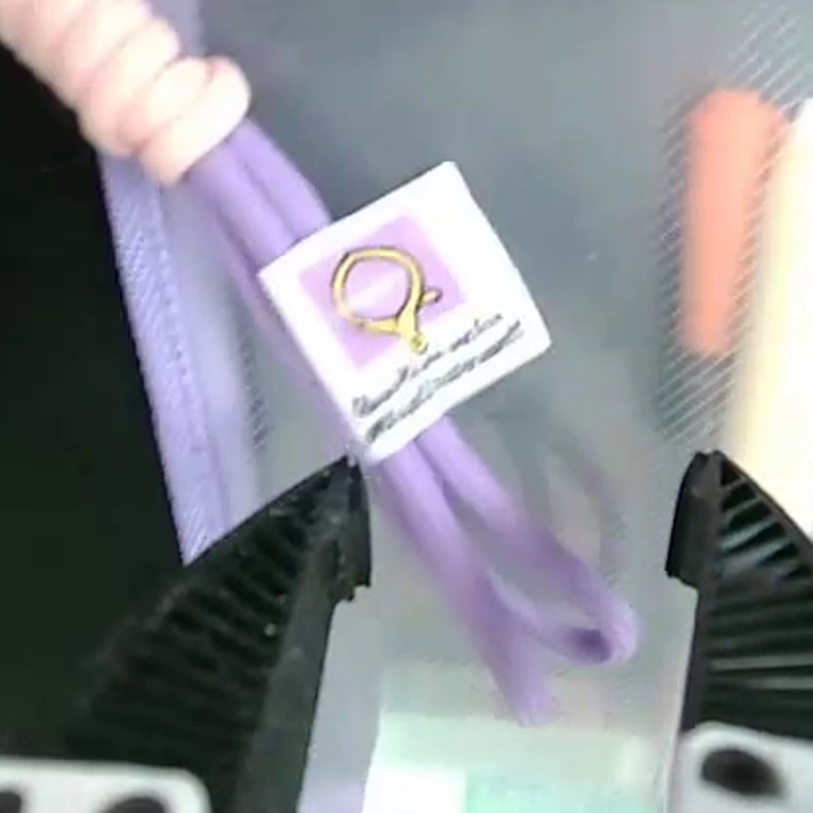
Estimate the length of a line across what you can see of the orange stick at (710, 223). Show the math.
Real size ≈ 4.5 cm
Edges: (681, 342), (743, 90)
Size in the image = √((743 - 681)² + (342 - 90)²) = 260 px
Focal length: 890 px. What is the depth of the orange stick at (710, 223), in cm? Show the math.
Distance from the camera = focal length · real size / size in the image = 890 · 4.5 / 260 = 15.4 cm
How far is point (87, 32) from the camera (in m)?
0.127
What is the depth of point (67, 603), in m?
0.188
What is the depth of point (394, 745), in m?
0.211
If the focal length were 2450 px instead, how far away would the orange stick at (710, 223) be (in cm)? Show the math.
Distance from the camera = focal length · real size / size in the image = 2450 · 4.5 / 260 = 42.4 cm
